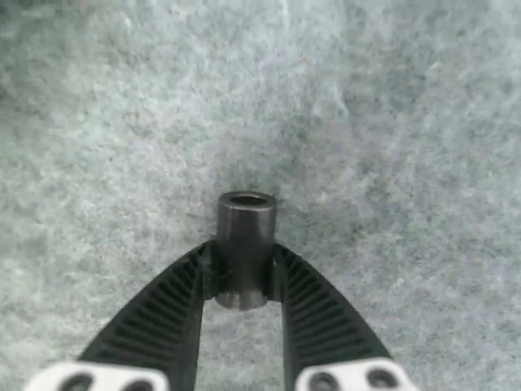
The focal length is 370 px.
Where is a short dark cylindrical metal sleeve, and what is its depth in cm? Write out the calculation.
Position in the image: (247, 213)
Edge pixels: (240, 309), (248, 192)
Size in pixels = √((248 − 240)² + (309 − 192)²) = 117 px
Physical size ≈ 3.8 cm
Depth = focal length × physical size / size in pixels = 370 × 3.8 / 117 = 12.0 cm
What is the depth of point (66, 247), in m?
0.13
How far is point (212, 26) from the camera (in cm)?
11.4
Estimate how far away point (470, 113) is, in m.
0.12
